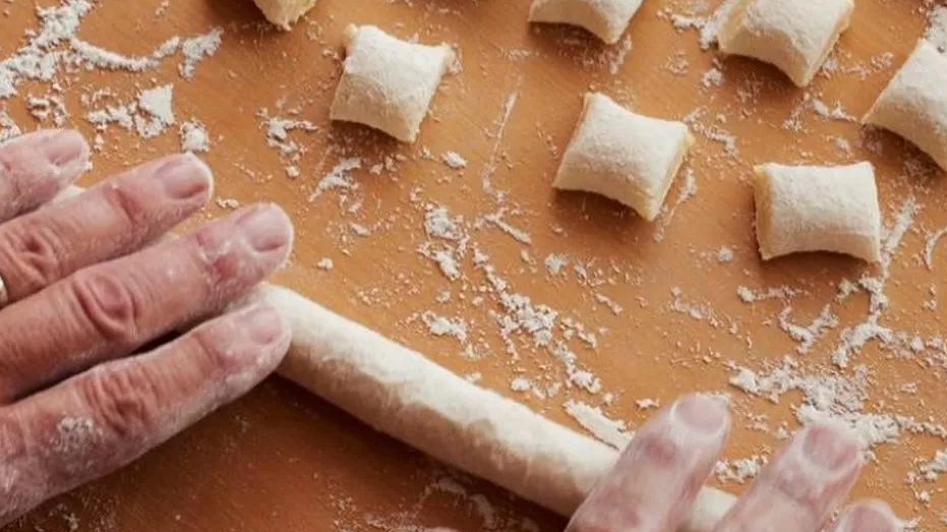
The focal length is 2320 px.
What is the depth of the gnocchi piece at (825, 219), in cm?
64.6
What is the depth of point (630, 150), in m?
0.65
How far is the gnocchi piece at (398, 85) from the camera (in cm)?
65.1
